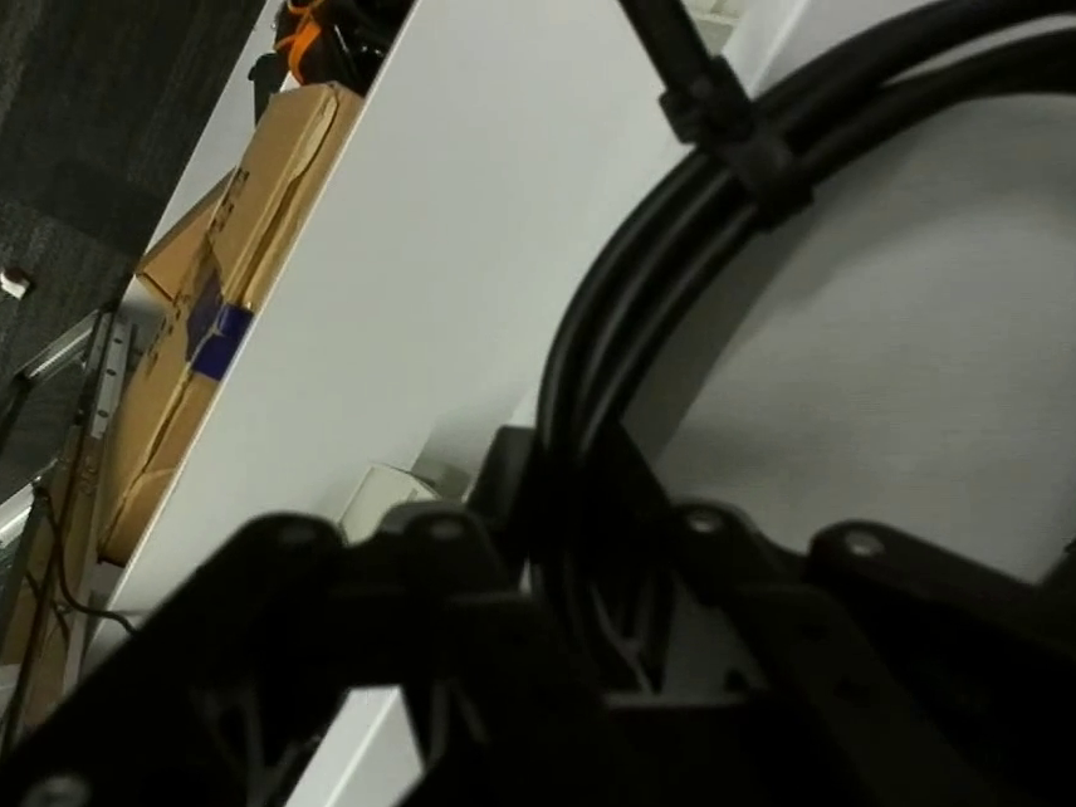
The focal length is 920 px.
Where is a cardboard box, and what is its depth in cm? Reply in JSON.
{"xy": [241, 240], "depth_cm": 60.3}
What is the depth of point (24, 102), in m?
1.436
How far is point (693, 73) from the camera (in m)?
0.145
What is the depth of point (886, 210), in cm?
18.6
